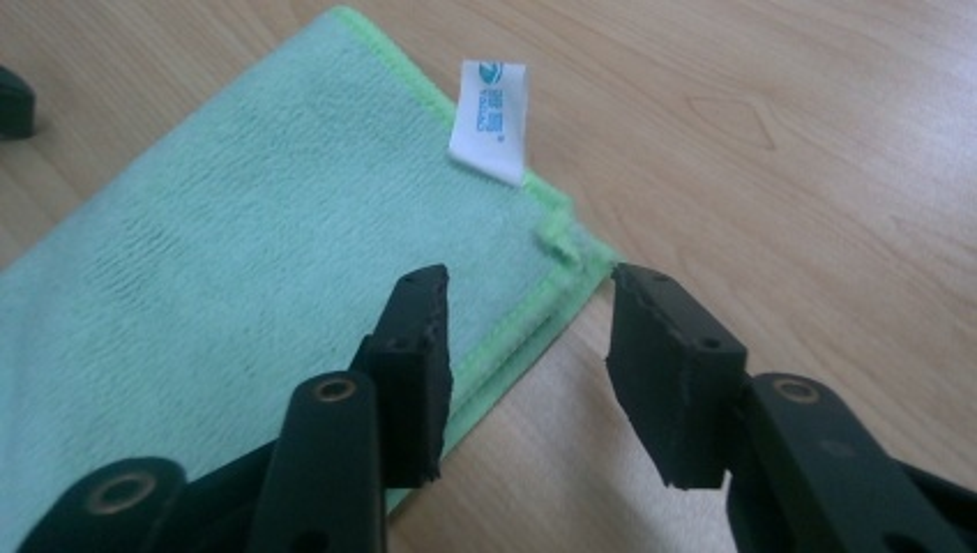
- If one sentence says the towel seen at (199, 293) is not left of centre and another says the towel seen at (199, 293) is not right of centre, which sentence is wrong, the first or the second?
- The first.
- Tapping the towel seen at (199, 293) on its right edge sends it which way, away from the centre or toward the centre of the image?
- Away from the centre.
